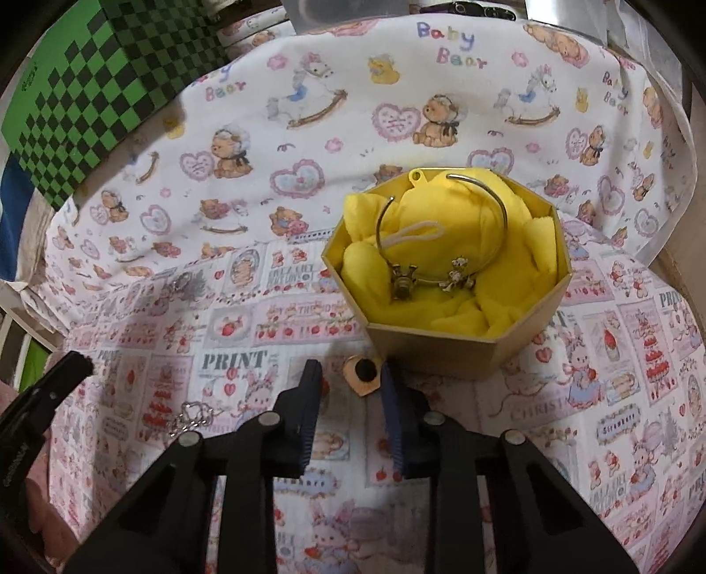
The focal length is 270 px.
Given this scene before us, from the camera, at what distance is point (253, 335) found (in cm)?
16.3

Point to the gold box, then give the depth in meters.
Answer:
(441, 349), 0.097 meters

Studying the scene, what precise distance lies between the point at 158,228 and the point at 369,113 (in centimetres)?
19.3

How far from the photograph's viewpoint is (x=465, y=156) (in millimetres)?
148

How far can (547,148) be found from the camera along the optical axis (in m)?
0.12

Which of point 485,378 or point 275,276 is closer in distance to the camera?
point 485,378

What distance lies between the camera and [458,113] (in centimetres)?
12.2

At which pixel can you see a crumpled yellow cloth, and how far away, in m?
[499, 274], 0.120 m

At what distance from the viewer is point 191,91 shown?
4.09 inches

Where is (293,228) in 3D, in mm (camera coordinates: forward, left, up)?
(202, 45, 53)

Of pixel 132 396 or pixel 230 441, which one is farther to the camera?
pixel 132 396

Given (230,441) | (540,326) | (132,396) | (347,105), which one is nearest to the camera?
(230,441)

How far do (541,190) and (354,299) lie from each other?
0.553ft

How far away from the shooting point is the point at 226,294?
192mm

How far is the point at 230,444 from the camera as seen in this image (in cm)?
6.9

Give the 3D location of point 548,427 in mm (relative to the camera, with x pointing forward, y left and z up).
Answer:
(89, -91, -60)

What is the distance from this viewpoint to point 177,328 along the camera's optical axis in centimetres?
18.5

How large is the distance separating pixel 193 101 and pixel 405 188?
14.7 cm

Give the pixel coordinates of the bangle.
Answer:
[441,247]

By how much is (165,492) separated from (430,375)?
12.0cm
